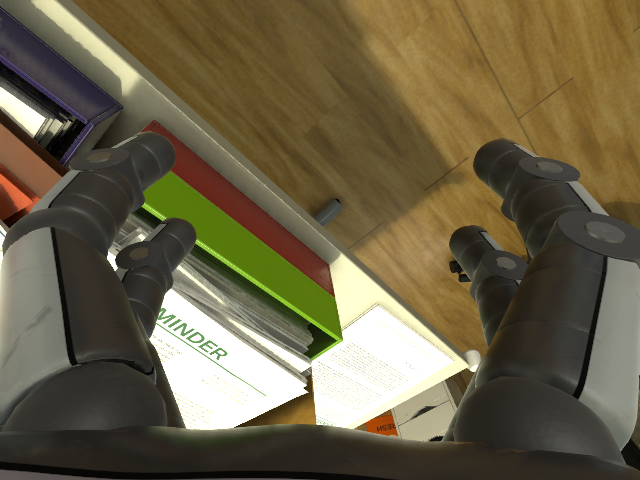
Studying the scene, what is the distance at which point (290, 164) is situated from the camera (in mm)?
1137

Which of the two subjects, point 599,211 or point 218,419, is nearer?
point 599,211

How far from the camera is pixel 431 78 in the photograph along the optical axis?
1027mm

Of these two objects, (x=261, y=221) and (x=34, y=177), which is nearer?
(x=34, y=177)

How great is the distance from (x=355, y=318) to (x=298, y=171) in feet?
2.448

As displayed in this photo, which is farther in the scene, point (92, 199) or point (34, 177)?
point (34, 177)

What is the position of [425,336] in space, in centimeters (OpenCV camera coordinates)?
(17.0, 15.5, 54.6)

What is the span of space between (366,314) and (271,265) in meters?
0.226

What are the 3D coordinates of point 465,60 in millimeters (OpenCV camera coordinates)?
(431, -532, 1008)

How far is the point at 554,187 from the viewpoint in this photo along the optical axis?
0.088 meters

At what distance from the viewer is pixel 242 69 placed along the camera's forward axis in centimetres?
96.6

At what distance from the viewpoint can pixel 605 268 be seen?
0.062 m

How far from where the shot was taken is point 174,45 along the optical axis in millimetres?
918

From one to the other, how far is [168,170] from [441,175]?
1213 mm

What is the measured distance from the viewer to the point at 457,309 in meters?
1.622

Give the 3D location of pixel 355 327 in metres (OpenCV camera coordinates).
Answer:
(0.053, 0.132, 0.512)

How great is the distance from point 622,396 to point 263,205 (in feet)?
1.193

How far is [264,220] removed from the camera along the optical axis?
1.226 feet

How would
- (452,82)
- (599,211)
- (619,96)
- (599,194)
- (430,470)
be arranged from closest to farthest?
1. (430,470)
2. (599,211)
3. (452,82)
4. (619,96)
5. (599,194)

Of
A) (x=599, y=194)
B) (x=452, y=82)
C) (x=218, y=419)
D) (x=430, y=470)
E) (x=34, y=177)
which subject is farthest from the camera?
(x=599, y=194)

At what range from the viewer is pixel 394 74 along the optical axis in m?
1.011

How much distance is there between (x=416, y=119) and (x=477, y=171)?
1068 millimetres

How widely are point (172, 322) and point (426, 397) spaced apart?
1.895m
